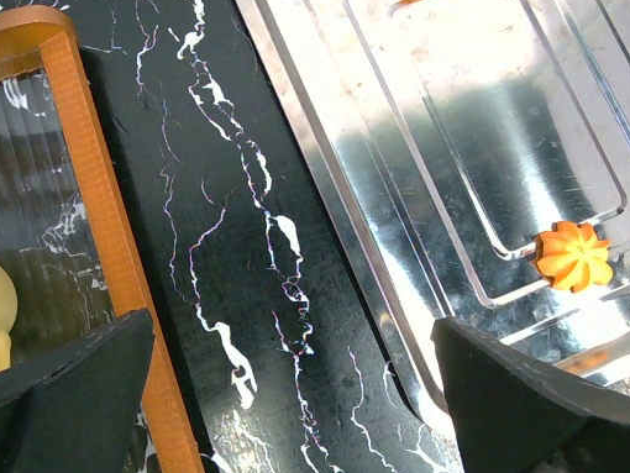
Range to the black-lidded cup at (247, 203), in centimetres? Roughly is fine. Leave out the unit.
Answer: Not in the image.
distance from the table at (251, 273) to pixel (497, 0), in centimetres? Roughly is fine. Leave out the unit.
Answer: 24
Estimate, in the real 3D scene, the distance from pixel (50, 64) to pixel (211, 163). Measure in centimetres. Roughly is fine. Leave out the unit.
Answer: 11
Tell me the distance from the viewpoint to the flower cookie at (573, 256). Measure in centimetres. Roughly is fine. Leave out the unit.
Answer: 28
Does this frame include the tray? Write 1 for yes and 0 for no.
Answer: 1
